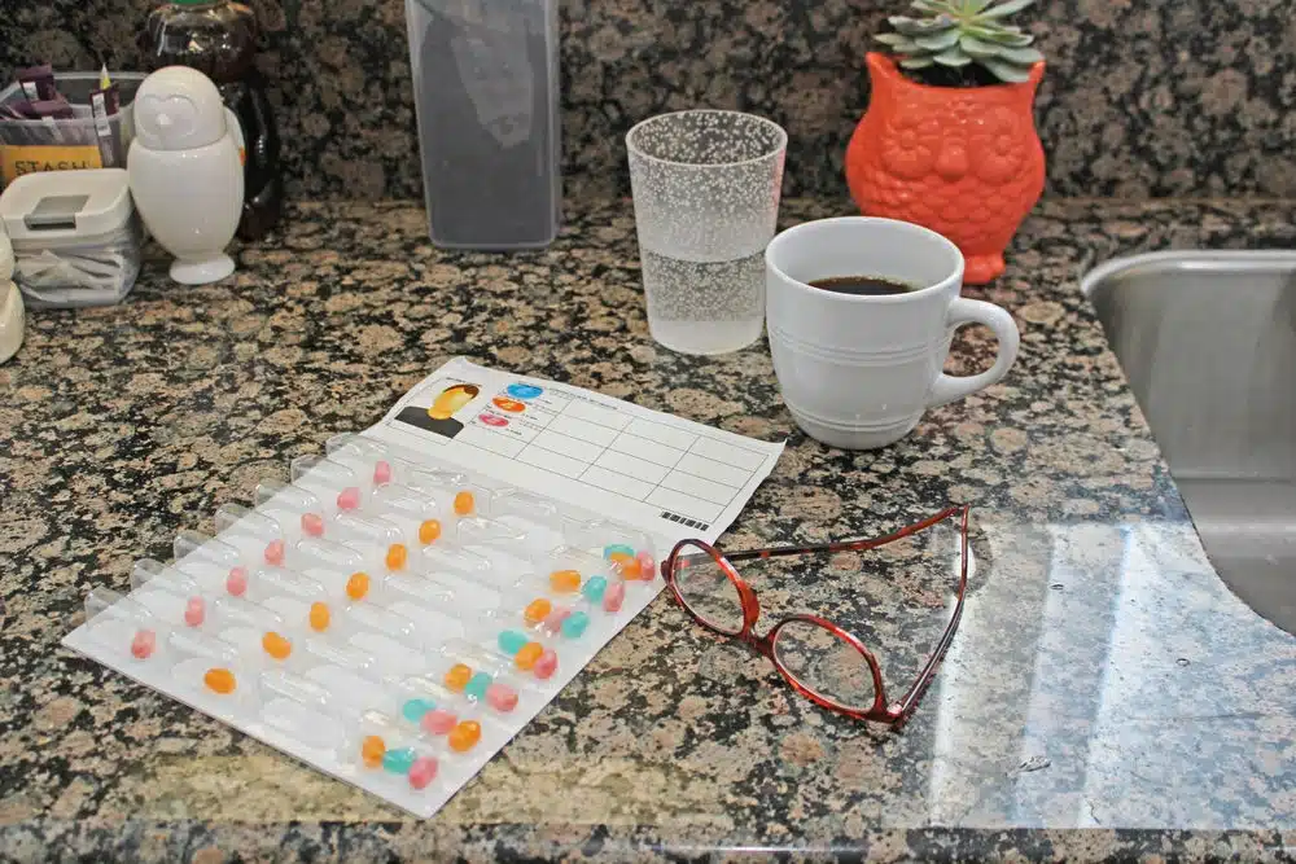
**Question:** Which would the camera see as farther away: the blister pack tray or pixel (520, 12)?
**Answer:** pixel (520, 12)

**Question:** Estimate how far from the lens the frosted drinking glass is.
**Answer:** about 990 mm

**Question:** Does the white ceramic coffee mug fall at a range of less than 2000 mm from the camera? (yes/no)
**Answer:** yes

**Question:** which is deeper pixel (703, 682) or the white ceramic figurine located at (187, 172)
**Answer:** the white ceramic figurine located at (187, 172)

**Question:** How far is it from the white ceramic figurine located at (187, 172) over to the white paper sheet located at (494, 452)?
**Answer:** about 234 mm

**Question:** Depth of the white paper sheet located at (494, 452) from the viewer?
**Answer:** about 944 mm

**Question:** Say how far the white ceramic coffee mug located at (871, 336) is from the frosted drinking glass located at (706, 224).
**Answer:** about 132 mm

